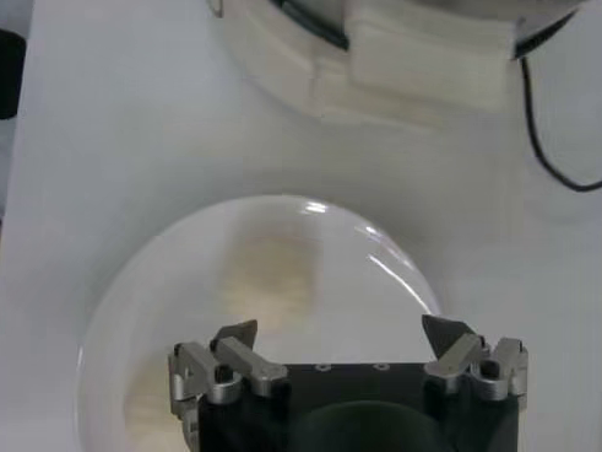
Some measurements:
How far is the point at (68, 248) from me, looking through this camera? Approx. 13.3 inches
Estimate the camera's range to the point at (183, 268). Approx. 13.4 inches
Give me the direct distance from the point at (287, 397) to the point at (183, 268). Approx. 8.5 inches
